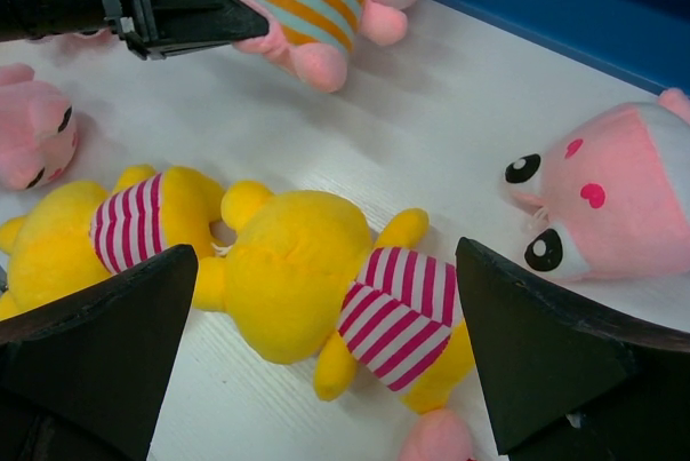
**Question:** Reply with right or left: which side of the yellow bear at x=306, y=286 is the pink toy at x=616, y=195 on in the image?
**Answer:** right

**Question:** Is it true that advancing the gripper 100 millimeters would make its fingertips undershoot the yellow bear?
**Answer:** no

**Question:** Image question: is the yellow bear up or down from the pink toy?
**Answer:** down

